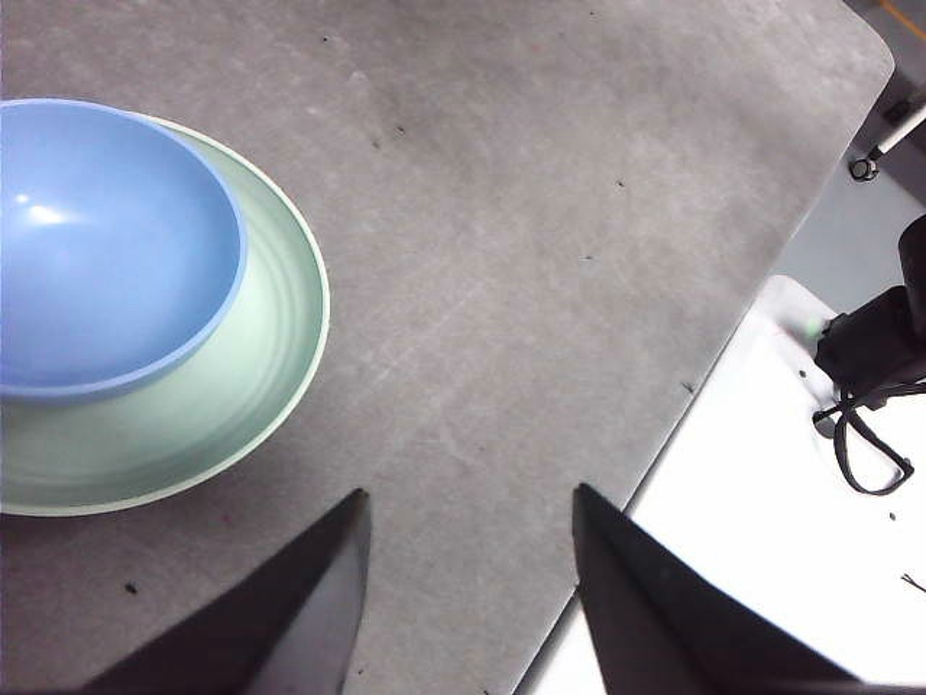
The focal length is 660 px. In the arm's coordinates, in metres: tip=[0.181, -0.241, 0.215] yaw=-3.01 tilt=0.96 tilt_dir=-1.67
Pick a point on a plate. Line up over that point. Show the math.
Plate: pixel (277, 333)
Going straight down, the gripper lands at: (335, 651)
Gap right in the picture ≈ -0.046 m
Gap up in the picture ≈ 0.126 m
Picture right, in the arm's axes = (cos(yaw), sin(yaw)) = (cos(-3.01), sin(-3.01)) = (-0.991, -0.131)
Picture up, in the arm's axes = (-sin(yaw), cos(yaw)) = (0.131, -0.991)
Move = gap right × picture right + gap up × picture up = -0.046 × (-0.991, -0.131) + 0.126 × (0.131, -0.991) = (0.062, -0.119) m
New position = tip + move = (0.181, -0.241) + (0.062, -0.119) = (0.243, -0.360) m
Length of the move = √(0.062² + (-0.119)²) = 0.134 m
Lined up to begin with (within 0.02 m)? 0.134 ≥ 0.02, so no
